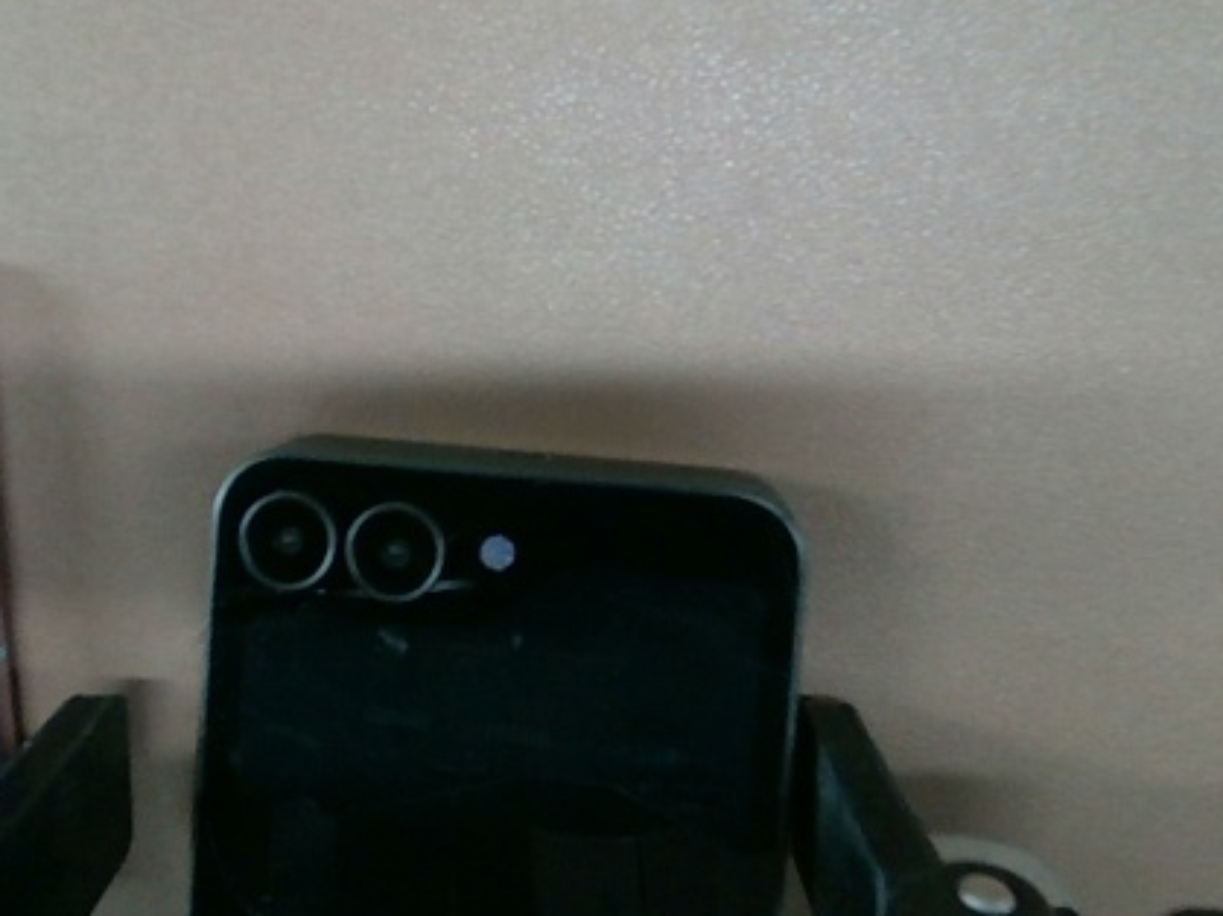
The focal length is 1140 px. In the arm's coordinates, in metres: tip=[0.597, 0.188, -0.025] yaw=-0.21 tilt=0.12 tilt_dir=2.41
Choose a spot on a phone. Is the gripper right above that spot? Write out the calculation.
Phone: pixel (503, 672)
Spot straight below the gripper: (463, 725)
Offset right in the image ≈ 0.011 m
Offset up in the image ≈ 0.020 m
Image right, in the arm's axes = (cos(yaw), sin(yaw)) = (cos(-0.21), sin(-0.21)) = (0.978, -0.208)
Image up, in the arm's axes = (-sin(yaw), cos(yaw)) = (0.208, 0.978)
Move = offset right × image right + offset up × image up = 0.011 × (0.978, -0.208) + 0.020 × (0.208, 0.978) = (0.015, 0.017) m
Target = tip + move = (0.597, 0.188) + (0.015, 0.017) = (0.612, 0.205) m
Distance to move = √(0.015² + 0.017²) = 0.023 m
Lined up (within 0.02 m)? 0.023 ≥ 0.02, so no
